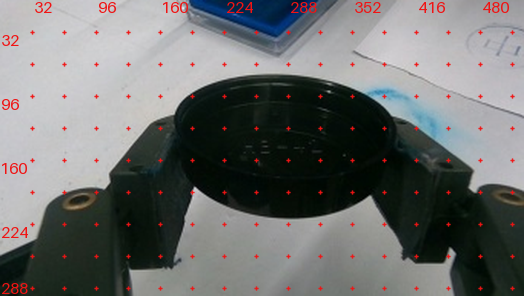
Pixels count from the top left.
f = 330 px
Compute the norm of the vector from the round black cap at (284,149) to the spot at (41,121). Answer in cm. ~19.1 cm
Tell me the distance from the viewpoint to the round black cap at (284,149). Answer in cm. ~9.3 cm
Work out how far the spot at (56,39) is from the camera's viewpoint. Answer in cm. ~26.9 cm
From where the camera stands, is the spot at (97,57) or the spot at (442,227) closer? the spot at (442,227)
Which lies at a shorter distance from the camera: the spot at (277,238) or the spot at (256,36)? the spot at (277,238)
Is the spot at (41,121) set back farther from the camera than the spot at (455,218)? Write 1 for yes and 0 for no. 1
